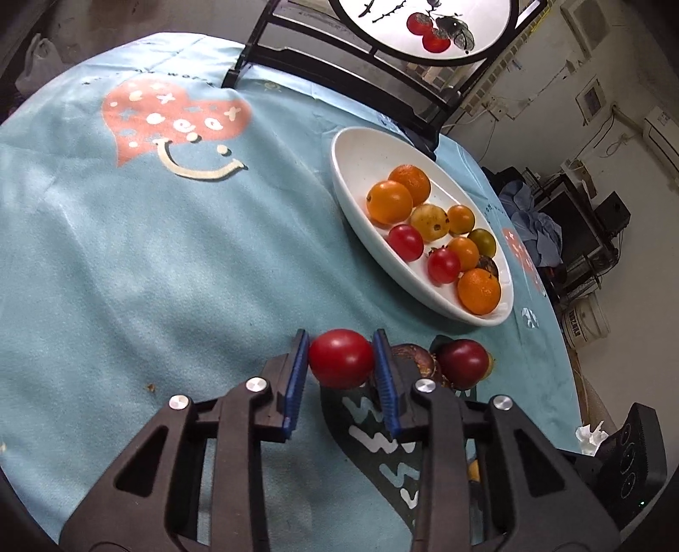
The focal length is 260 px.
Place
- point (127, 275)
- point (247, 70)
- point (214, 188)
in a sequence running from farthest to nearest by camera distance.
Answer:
point (247, 70) → point (214, 188) → point (127, 275)

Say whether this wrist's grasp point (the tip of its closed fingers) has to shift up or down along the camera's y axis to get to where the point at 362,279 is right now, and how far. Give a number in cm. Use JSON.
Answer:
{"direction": "up", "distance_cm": 2.8}

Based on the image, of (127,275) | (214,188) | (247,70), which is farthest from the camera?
(247,70)

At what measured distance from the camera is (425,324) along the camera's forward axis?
195mm

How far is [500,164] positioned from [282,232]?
1.488m

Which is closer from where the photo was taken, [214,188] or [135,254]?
[135,254]

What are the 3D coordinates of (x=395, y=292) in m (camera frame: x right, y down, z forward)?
(0.043, 0.018, 0.196)

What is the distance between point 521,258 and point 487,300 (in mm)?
290

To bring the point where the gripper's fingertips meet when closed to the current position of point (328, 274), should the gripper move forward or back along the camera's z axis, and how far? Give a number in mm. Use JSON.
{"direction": "forward", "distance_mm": 40}

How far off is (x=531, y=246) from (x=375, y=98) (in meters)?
0.933

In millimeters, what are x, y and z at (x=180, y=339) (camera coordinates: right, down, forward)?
(-76, 33, 104)

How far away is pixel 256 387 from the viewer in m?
0.077

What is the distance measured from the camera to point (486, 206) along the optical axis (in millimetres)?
441

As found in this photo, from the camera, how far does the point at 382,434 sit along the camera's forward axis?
0.427 feet

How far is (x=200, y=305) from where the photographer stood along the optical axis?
0.117m

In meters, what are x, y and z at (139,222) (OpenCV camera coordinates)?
(-0.116, -0.027, 0.117)

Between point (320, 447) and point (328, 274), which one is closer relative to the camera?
point (320, 447)

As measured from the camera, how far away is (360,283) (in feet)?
0.597

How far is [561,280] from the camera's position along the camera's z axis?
0.831m

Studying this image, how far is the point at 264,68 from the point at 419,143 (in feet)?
1.028

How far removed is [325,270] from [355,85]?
0.342 meters

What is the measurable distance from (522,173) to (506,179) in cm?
36.4

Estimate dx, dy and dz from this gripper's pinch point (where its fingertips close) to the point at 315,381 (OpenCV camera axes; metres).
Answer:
(-0.013, 0.026, 0.000)

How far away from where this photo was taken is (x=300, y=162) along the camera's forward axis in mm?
218

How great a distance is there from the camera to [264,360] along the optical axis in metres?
0.122

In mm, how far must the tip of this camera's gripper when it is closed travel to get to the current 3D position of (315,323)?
22

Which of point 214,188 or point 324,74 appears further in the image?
point 324,74
